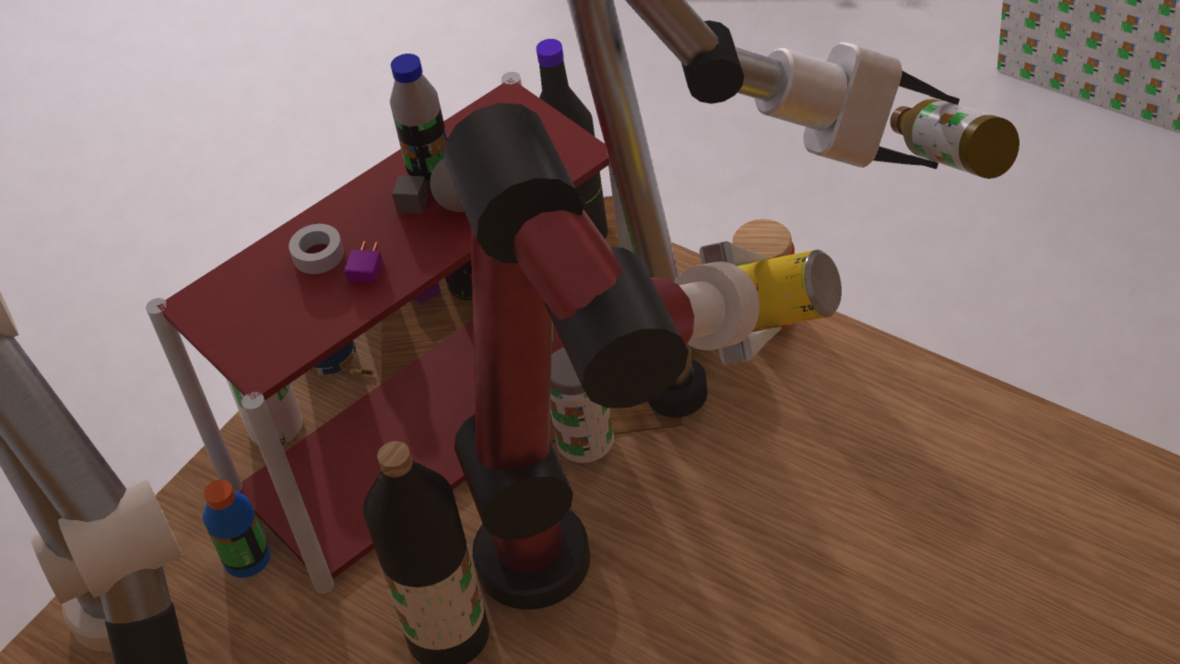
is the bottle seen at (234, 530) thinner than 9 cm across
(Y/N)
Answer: Y
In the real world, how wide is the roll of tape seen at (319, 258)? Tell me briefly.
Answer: I'd estimate 5 cm.
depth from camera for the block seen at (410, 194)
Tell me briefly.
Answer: Roughly 184 cm from the viewpoint.
